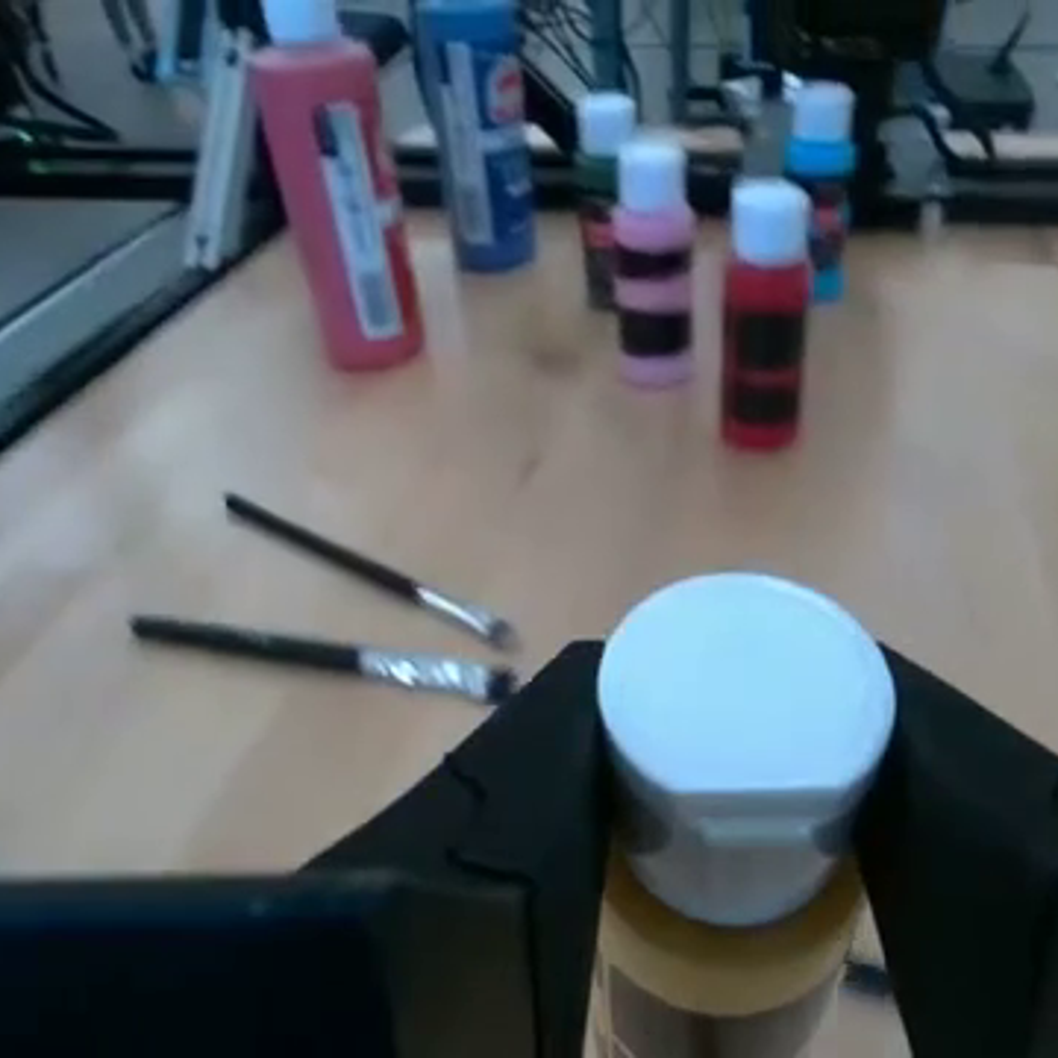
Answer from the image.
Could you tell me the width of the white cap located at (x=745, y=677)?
0.025 m.
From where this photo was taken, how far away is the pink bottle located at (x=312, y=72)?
0.371 m.
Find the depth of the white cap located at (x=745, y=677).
0.087 m.
